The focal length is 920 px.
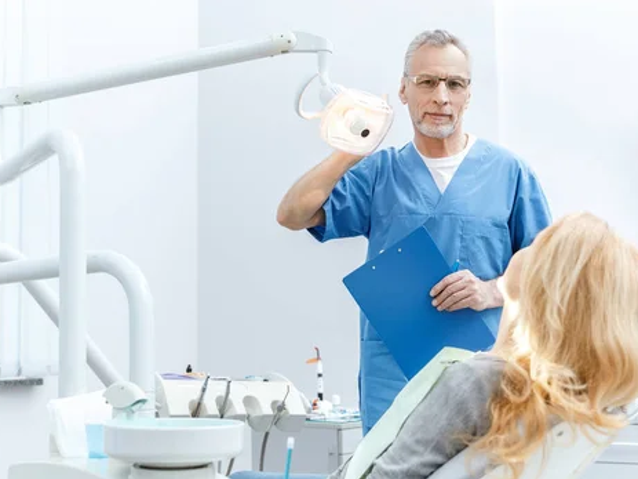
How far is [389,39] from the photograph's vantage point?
3697 mm

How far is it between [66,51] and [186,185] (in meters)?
0.83

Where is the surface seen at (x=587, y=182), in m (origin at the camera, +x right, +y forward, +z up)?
(1.04, 3.55, 0.22)

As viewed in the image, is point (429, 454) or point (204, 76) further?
point (204, 76)

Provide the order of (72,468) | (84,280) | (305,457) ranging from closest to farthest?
(72,468), (84,280), (305,457)

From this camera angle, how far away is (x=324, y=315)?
369 centimetres

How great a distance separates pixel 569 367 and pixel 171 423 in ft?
1.73

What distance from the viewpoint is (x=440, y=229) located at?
1990 millimetres

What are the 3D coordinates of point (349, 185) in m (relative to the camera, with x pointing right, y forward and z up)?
(0.07, 2.07, 0.12)

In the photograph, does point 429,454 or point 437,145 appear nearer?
point 429,454

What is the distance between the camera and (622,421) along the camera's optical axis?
119 centimetres

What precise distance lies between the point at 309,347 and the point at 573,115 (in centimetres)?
139

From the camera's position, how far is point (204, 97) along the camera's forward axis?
4.12 m

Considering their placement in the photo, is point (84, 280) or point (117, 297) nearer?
point (84, 280)

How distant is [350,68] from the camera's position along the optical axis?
3.75 metres

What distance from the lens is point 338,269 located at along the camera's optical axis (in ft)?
12.1

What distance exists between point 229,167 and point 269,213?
11.7 inches

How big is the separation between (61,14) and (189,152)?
2.84 feet

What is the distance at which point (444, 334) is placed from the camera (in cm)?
180

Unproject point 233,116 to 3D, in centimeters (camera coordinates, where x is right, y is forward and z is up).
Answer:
(-38, 403, 54)

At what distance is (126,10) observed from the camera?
3808 millimetres

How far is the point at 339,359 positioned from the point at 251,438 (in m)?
0.48

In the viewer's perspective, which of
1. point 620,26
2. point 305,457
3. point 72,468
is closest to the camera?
point 72,468
